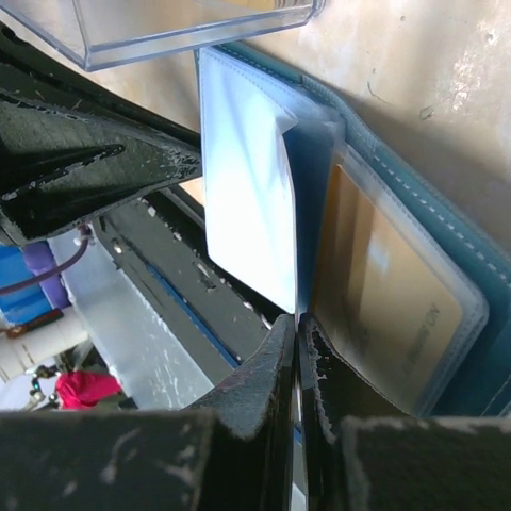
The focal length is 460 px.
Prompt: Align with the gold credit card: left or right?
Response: Right

